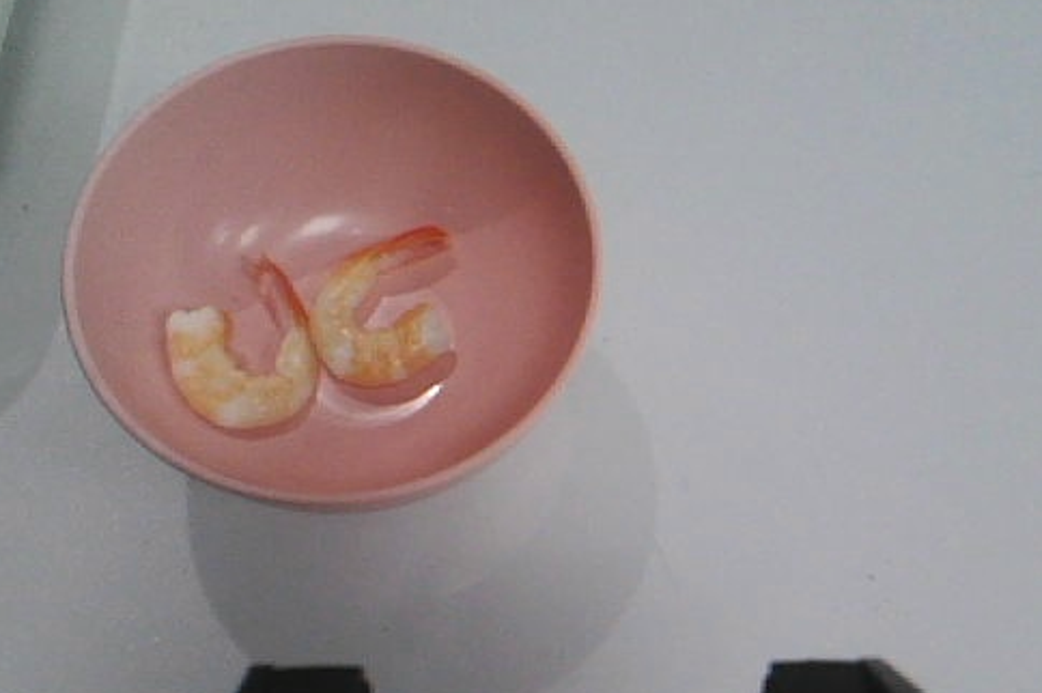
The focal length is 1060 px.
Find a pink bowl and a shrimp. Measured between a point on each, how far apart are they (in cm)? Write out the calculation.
Pink bowl: at (300, 153), depth ≈ 30.8 cm
Shrimp: at (233, 397), depth ≈ 29.6 cm
Difference across the image ≈ 7.3 cm
Depth difference = 30.8 − 29.6 = 1.2 cm
Distance = √(difference across the image² + depth difference²) = √(7.3² + 1.2²) = 7.4 cm
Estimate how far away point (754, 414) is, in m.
0.33
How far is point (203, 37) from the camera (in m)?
0.36
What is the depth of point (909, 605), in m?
0.31
